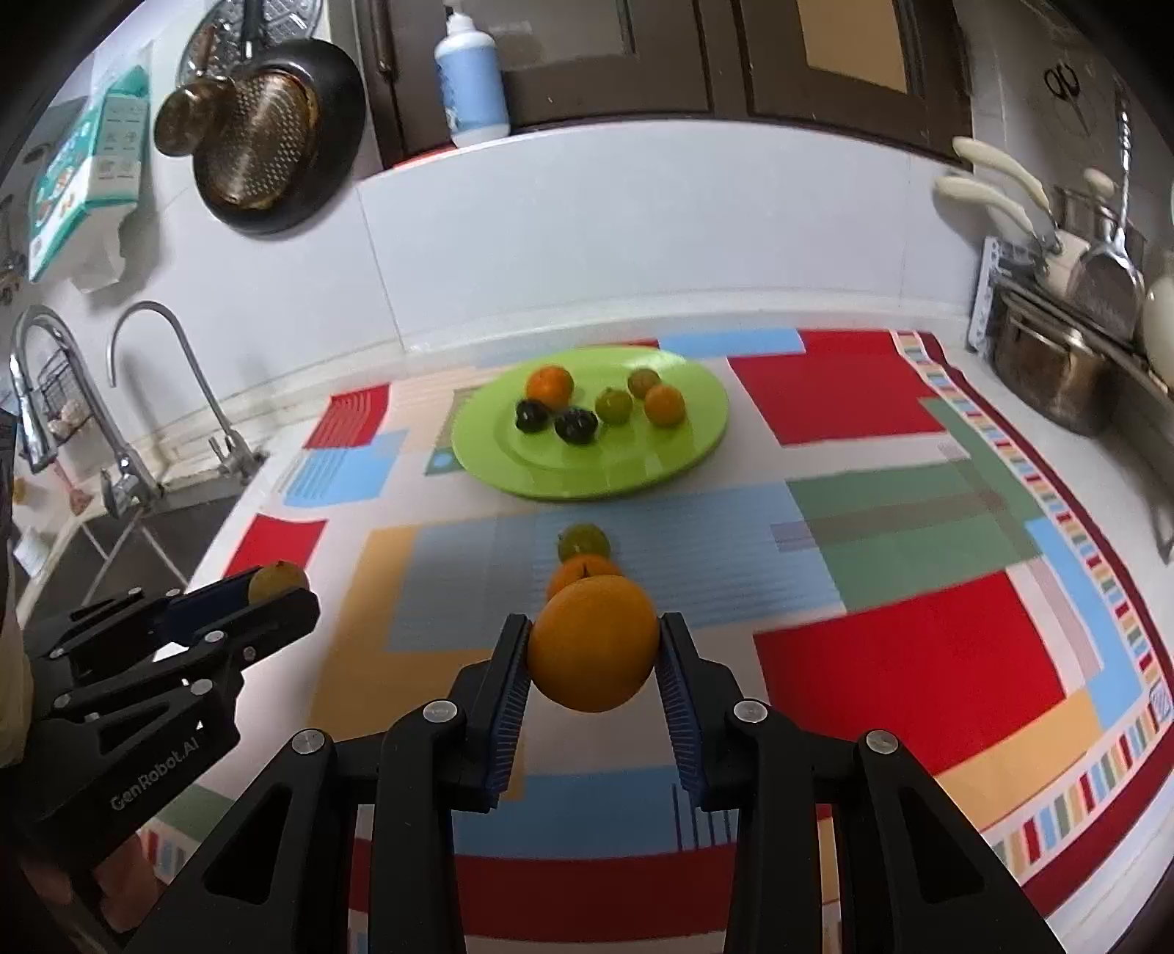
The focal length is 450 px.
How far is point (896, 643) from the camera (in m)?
0.189
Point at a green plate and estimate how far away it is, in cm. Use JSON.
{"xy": [633, 455], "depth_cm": 31.9}
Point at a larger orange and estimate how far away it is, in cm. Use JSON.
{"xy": [593, 647], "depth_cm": 9.9}
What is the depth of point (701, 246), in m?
0.393
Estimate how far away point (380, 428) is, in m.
0.416
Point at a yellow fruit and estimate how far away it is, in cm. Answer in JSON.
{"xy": [283, 574], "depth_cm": 13.6}
